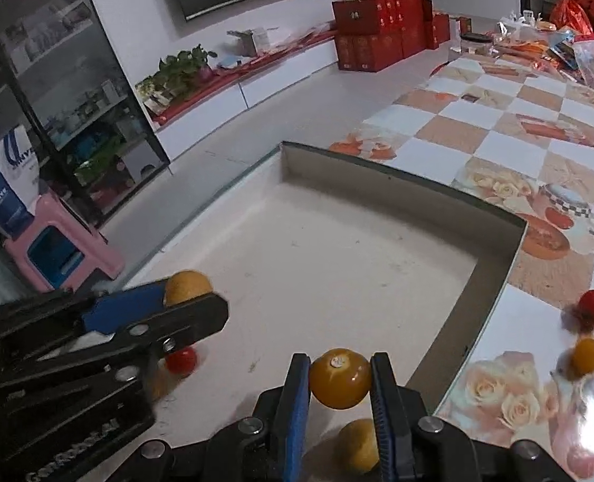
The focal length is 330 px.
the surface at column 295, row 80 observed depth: 76 inches.
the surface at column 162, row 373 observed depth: 7 inches.
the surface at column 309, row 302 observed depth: 8 inches.
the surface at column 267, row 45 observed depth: 70 inches.
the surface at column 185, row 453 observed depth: 3 inches.
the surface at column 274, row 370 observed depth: 7 inches.
